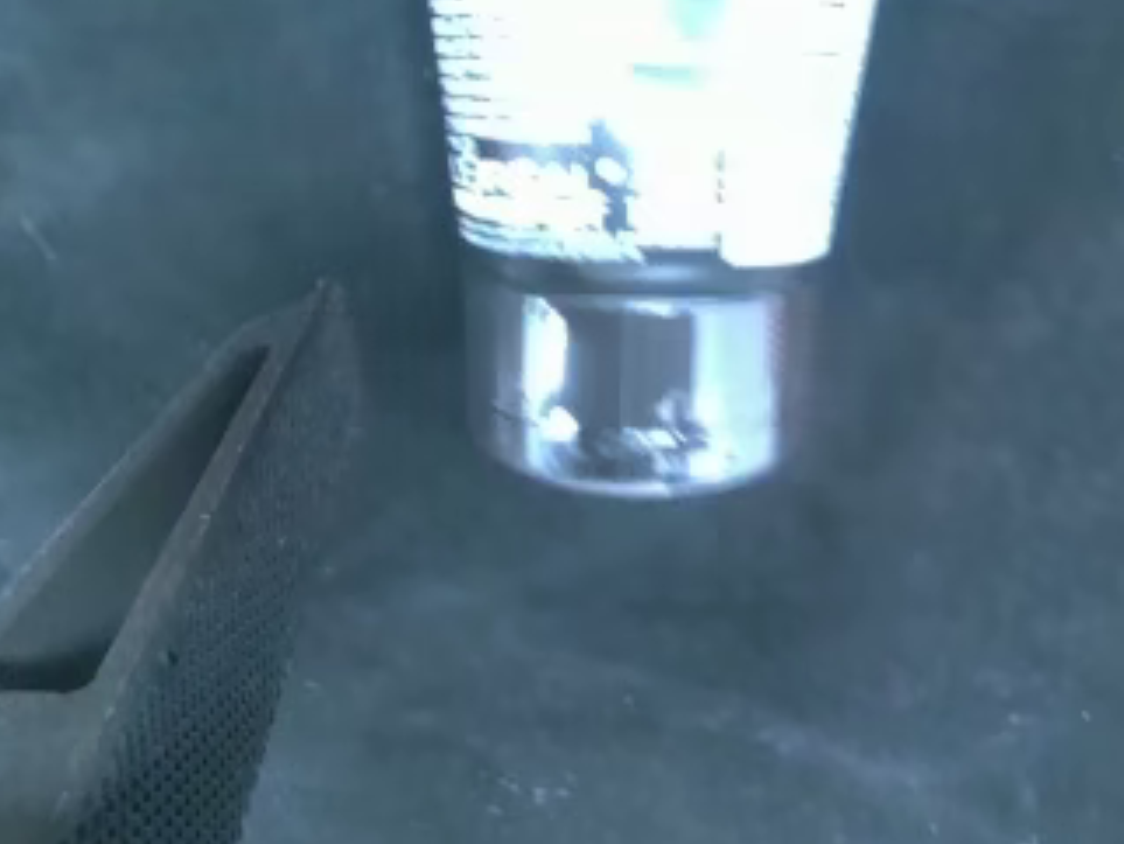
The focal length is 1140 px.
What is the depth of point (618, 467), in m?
0.147
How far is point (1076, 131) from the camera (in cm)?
17.6
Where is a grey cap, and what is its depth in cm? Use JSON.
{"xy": [632, 383], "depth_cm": 14.2}
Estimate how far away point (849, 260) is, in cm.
18.5
